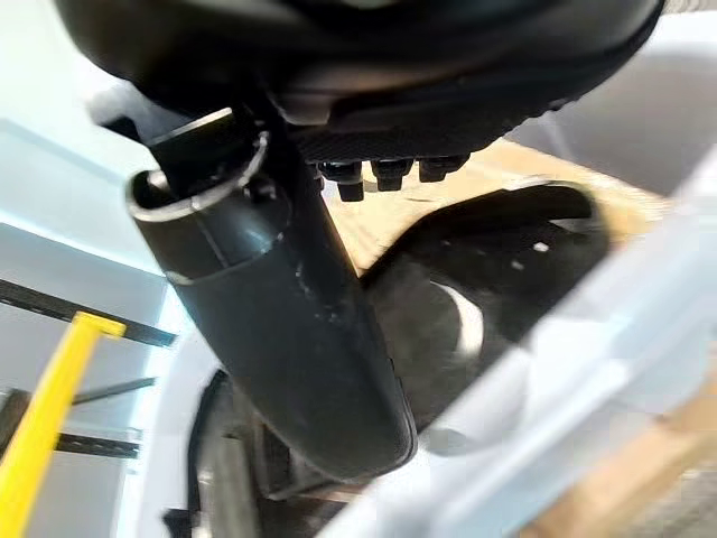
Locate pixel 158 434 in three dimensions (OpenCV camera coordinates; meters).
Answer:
(-0.234, 0.186, 0.407)

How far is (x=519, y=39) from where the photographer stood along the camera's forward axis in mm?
46

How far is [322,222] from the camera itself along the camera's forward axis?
6.3 cm

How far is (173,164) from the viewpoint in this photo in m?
0.053

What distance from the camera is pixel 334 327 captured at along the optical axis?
64 millimetres

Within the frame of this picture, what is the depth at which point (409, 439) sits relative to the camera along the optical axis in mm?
84

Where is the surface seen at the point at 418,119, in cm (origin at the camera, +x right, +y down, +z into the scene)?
(1.1, -2.9, 6.1)

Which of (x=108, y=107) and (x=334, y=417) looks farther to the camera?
(x=334, y=417)

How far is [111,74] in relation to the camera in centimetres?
5.0

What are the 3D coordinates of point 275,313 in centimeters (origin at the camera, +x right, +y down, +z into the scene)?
(-1.4, 0.6, 6.0)

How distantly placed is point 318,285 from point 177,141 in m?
0.031

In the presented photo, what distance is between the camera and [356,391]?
0.231 ft

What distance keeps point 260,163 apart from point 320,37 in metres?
0.019

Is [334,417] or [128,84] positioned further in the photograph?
[334,417]

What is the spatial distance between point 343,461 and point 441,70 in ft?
0.260

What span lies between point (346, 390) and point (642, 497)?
0.653 ft

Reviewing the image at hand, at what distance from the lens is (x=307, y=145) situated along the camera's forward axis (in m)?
0.069

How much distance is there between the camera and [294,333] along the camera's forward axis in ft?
0.204

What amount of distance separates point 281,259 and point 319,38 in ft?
0.103

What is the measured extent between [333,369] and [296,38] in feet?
0.177
